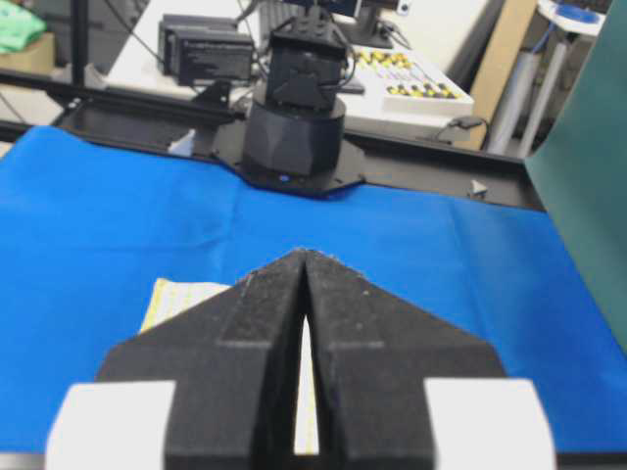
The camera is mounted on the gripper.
(1) The spot at pixel 167,127 — depth in m?
Solution: roughly 0.868 meters
(2) Straight-line distance, the spot at pixel 603,92 to the spot at pixel 20,221 in m?
Solution: roughly 0.574 meters
(3) Is the spot at pixel 25,352 less than 1.1 meters away from where the picture was taken?
Solution: yes
